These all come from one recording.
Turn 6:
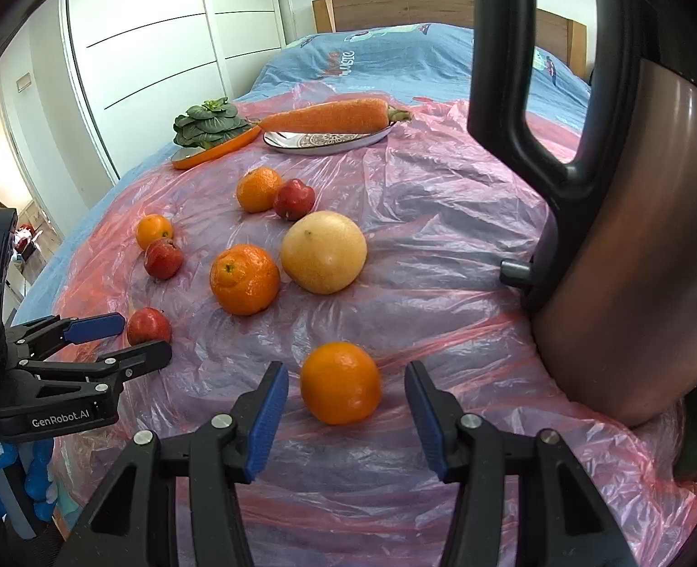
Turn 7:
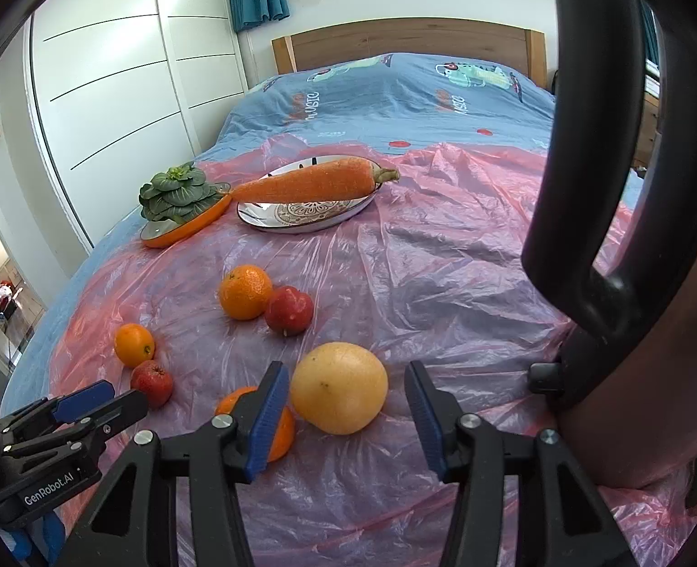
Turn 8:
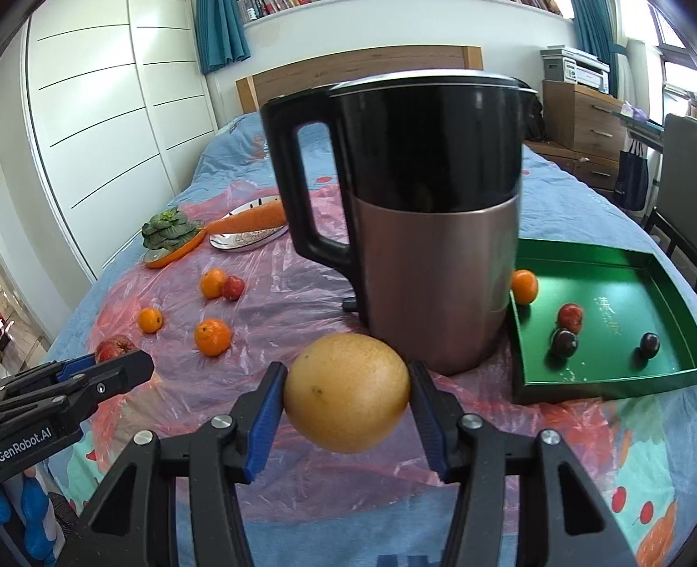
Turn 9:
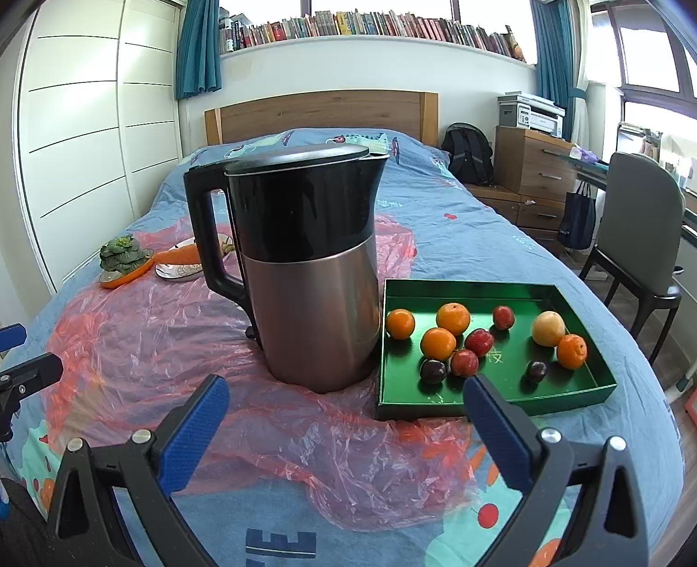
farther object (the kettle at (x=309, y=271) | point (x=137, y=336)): point (x=137, y=336)
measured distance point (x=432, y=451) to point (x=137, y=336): 44.3 cm
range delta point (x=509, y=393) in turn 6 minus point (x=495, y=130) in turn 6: 2.1 cm
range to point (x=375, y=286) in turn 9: 27.9 cm
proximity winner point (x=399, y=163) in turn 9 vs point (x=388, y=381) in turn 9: point (x=388, y=381) in turn 9
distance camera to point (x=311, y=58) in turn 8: 130.7 cm
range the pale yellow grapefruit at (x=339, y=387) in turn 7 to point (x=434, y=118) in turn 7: 78.3 cm
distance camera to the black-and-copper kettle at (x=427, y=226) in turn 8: 15.8 cm
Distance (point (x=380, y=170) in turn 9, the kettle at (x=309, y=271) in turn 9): 10.3 cm
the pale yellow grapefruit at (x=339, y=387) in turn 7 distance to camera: 12.7 cm
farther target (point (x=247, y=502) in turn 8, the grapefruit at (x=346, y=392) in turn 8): point (x=247, y=502) in turn 8
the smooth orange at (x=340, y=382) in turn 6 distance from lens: 10.9 cm
